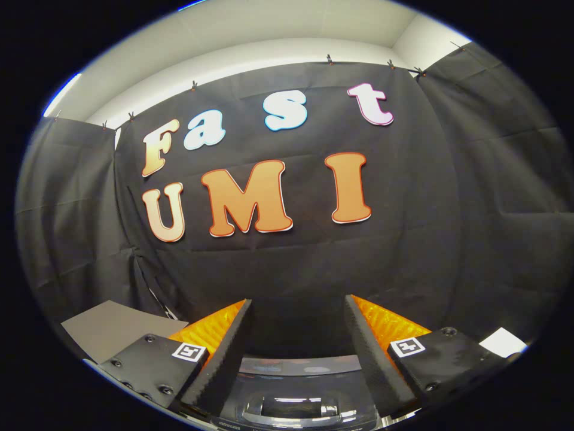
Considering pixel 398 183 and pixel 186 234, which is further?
pixel 186 234

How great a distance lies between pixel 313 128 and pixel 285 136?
12.7 cm

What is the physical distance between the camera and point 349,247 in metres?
0.739

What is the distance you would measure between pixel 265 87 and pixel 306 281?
1.085 metres

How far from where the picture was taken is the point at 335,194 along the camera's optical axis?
737 mm

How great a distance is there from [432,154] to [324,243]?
730mm

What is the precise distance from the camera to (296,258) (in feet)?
2.520

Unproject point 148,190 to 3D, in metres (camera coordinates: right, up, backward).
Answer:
(-0.792, 0.169, -0.876)

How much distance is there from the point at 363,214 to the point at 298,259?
1.108 ft

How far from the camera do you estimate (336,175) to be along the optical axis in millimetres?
733

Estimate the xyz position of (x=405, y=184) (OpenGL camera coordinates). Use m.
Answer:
(0.505, 0.159, -0.706)

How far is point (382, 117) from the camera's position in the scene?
2.323 ft

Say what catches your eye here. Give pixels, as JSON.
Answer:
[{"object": "washing machine lid", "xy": [299, 395]}, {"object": "grey flat sheet", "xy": [113, 329]}]

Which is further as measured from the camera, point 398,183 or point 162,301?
point 162,301

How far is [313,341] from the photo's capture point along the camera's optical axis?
0.808 m

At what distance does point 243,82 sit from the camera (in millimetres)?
778

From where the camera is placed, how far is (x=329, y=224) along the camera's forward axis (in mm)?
744
